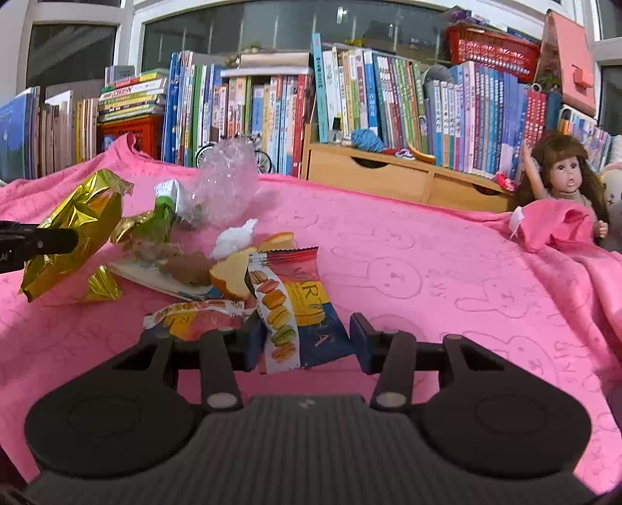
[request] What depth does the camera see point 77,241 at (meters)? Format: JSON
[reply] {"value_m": 0.172}
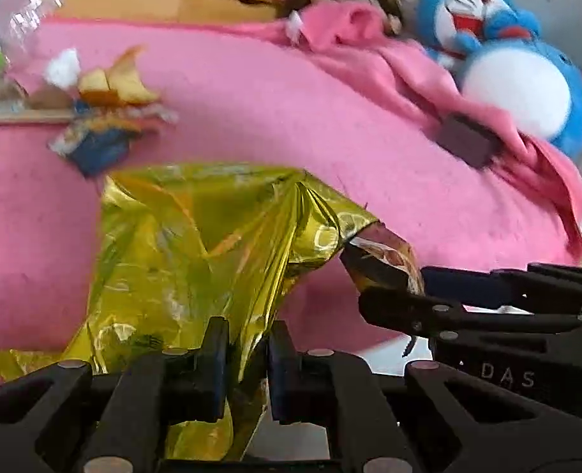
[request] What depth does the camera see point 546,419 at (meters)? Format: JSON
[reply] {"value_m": 0.068}
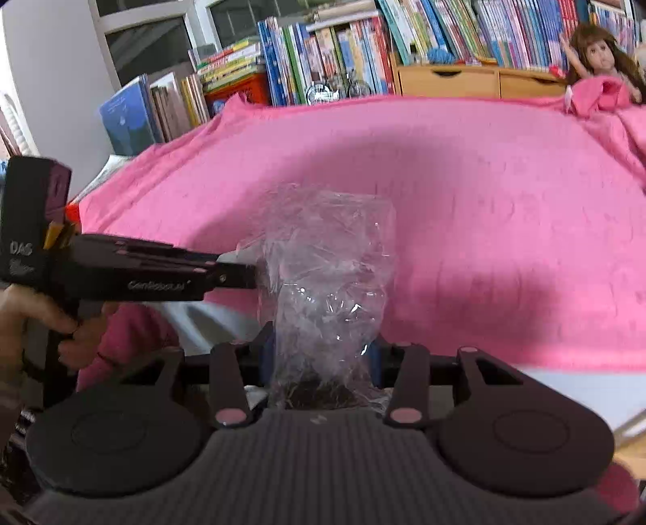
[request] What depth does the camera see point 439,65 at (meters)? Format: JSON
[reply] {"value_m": 0.564}
